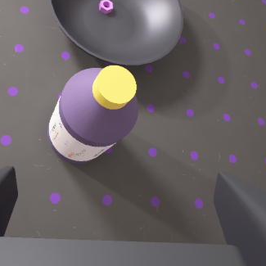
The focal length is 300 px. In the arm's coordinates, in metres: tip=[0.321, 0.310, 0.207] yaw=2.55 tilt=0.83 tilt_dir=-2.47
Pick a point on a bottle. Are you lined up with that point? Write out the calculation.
Bottle: pixel (93, 113)
Where the gripper would land if lowered vertically: (51, 205)
Error right in the image ~ 0.011 m
Error up in the image ~ 0.062 m
Image right, in the arm's axes = (cos(yaw), sin(yaw)) = (cos(2.55), sin(2.55)) = (-0.830, 0.558)
Image up, in the arm's axes = (-sin(yaw), cos(yaw)) = (-0.558, -0.830)
Move = error right * image right + error up * image up = 0.011 * (-0.830, 0.558) + 0.062 * (-0.558, -0.830) = (-0.044, -0.045) m
Goal = tip + move = (0.321, 0.310) + (-0.044, -0.045) = (0.277, 0.265) m
Distance to move = sqrt((-0.044)**2 + (-0.045)**2) = 0.063 m
Lined up (within 0.02 m)? 0.063 >= 0.02, so no
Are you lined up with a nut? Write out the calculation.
Nut: pixel (107, 4)
Where the gripper would land if lowered vertically: (51, 205)
Error right in the image ~ 0.050 m
Error up in the image ~ 0.259 m
Image right, in the arm's axes = (cos(yaw), sin(yaw)) = (cos(2.55), sin(2.55)) = (-0.830, 0.558)
Image up, in the arm's axes = (-sin(yaw), cos(yaw)) = (-0.558, -0.830)
Move = error right * image right + error up * image up = 0.050 * (-0.830, 0.558) + 0.259 * (-0.558, -0.830) = (-0.186, -0.187) m
Goal = tip + move = (0.321, 0.310) + (-0.186, -0.187) = (0.135, 0.123) m
Distance to move = sqrt((-0.186)**2 + (-0.187)**2) = 0.264 m
Lined up (within 0.02 m)? 0.264 >= 0.02, so no
